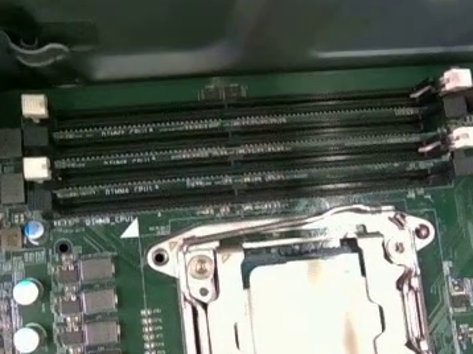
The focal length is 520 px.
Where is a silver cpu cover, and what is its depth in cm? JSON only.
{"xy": [303, 309], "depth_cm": 17.2}
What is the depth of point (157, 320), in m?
0.176
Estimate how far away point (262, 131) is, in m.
0.186
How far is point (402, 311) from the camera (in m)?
0.178
